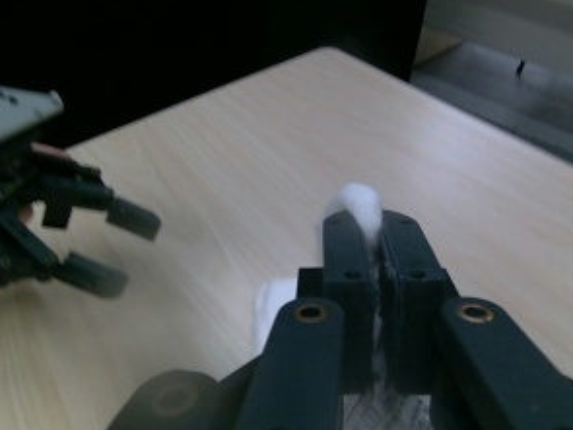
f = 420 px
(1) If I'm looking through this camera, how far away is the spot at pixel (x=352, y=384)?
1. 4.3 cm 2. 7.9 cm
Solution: 2. 7.9 cm
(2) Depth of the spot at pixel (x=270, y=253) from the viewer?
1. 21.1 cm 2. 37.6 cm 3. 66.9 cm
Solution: 2. 37.6 cm
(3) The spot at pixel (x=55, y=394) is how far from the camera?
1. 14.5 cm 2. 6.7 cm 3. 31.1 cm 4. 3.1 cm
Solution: 3. 31.1 cm
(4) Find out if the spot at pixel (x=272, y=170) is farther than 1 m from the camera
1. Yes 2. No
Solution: 2. No
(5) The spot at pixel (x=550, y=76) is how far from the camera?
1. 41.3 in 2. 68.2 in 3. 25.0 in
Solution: 2. 68.2 in
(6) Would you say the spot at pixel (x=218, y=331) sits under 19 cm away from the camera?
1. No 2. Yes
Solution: 1. No
